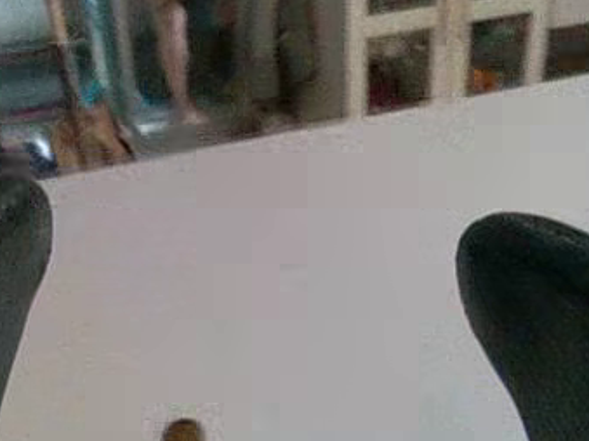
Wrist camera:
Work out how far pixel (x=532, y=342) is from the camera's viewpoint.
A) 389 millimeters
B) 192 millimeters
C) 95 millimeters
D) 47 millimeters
C) 95 millimeters
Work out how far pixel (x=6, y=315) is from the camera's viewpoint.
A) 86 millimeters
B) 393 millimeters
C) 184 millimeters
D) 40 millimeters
A) 86 millimeters
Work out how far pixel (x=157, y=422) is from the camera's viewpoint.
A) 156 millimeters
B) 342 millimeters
B) 342 millimeters
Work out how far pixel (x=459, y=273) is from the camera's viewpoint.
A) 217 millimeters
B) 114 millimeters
B) 114 millimeters
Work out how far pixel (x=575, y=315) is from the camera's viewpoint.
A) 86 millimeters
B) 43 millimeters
A) 86 millimeters
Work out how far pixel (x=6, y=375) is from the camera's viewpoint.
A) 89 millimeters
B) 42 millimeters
A) 89 millimeters
